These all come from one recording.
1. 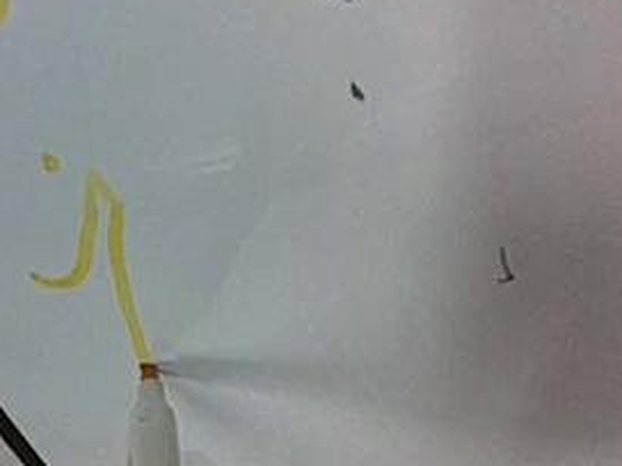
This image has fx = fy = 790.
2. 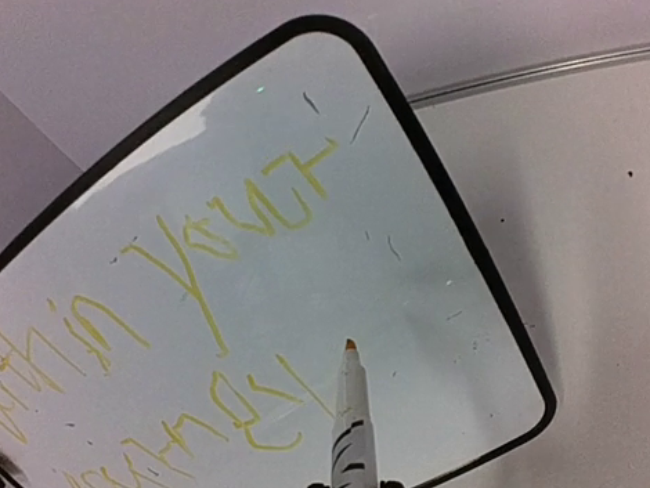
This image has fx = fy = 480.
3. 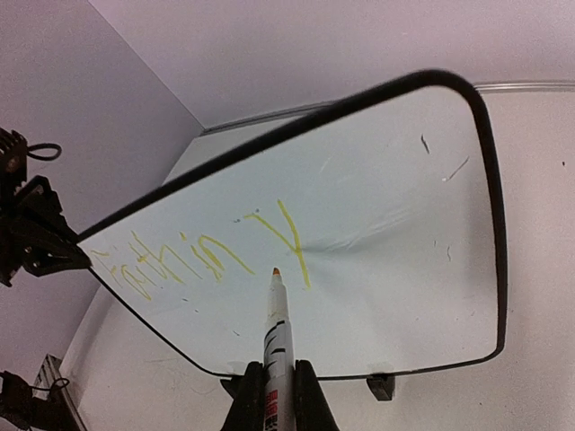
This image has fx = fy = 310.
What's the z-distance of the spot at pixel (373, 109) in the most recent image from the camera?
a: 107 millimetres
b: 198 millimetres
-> a
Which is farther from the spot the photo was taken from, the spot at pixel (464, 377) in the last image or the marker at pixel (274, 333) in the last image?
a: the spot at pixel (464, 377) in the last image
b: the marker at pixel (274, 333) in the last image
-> a
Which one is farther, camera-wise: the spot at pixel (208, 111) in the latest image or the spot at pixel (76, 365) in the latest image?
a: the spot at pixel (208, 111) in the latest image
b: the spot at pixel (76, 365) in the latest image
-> a
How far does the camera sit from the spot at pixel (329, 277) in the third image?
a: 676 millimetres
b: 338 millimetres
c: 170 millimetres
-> c
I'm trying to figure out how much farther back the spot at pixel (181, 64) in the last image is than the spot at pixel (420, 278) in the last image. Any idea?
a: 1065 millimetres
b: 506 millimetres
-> b
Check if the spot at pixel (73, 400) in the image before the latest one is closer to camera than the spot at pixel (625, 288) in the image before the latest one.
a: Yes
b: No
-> a
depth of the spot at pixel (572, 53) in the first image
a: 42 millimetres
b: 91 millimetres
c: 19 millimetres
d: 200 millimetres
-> b
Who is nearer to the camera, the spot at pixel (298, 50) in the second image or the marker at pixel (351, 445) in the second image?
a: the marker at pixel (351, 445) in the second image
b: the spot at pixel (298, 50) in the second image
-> a
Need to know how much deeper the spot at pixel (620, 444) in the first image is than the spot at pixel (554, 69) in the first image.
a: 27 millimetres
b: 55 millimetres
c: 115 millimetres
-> b
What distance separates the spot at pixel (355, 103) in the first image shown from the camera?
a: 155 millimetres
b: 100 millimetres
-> b
